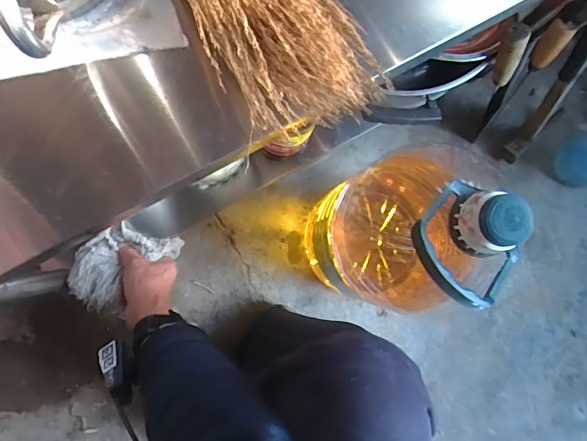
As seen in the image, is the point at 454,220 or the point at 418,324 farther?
the point at 418,324

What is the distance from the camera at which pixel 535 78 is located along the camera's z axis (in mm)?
849

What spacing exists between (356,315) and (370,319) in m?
0.025

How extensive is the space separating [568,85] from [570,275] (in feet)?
1.185

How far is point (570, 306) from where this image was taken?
2.754 ft

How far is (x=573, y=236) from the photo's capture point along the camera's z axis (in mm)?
826

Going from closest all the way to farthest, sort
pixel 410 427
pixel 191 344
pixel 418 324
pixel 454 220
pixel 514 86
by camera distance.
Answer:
pixel 410 427 < pixel 454 220 < pixel 191 344 < pixel 514 86 < pixel 418 324

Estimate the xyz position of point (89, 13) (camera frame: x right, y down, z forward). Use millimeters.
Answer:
(-144, -145, 320)

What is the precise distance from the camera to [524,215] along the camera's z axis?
351 mm

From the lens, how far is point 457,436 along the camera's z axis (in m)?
0.788

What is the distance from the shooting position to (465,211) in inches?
14.73

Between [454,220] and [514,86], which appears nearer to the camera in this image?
[454,220]

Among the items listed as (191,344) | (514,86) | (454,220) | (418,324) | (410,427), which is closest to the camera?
(410,427)

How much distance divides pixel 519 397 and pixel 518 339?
10.0 centimetres

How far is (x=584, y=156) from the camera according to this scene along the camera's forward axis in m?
0.811

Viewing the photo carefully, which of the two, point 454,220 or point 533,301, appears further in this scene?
point 533,301

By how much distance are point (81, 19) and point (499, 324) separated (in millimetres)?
765

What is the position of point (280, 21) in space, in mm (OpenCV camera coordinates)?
(-8, -122, 281)

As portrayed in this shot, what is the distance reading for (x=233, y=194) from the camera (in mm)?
700

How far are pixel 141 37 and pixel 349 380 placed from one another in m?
0.284

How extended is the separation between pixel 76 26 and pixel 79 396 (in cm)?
62.1

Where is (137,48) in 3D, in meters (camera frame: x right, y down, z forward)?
(-0.111, -0.123, 0.325)

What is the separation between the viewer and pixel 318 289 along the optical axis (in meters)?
0.770
